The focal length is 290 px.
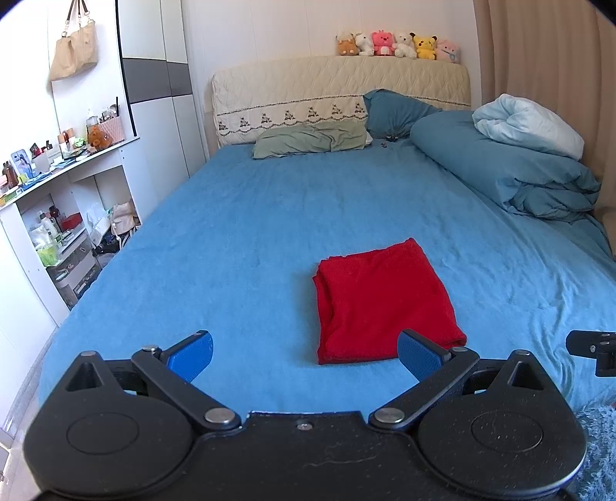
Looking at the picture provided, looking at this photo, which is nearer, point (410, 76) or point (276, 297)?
point (276, 297)

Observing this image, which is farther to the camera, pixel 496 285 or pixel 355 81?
pixel 355 81

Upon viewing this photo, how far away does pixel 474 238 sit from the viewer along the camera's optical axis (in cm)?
62.3

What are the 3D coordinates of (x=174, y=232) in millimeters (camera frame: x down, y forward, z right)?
(-116, 800, -409)

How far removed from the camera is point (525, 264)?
0.519 m

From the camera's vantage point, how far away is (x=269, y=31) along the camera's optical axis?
1406mm

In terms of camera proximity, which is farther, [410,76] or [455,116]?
[410,76]

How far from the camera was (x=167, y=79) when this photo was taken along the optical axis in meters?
1.249

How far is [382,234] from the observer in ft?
2.227

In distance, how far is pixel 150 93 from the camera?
1093mm

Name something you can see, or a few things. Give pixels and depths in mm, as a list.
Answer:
- red garment (381, 301): 429 mm
- green pillow (308, 141): 1404 mm
- bundled teal duvet (512, 170): 654 mm
- teal pillow (397, 112): 1484 mm
- blue bed sheet (239, 239): 723 mm

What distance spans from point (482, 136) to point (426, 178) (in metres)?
0.288

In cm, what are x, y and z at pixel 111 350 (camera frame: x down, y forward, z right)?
(14.9, 42.5, -36.6)

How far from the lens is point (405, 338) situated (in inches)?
4.98

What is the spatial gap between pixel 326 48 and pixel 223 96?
765 mm

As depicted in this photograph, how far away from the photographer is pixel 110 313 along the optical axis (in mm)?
511

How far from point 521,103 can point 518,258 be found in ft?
1.896

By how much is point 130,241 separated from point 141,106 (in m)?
0.784
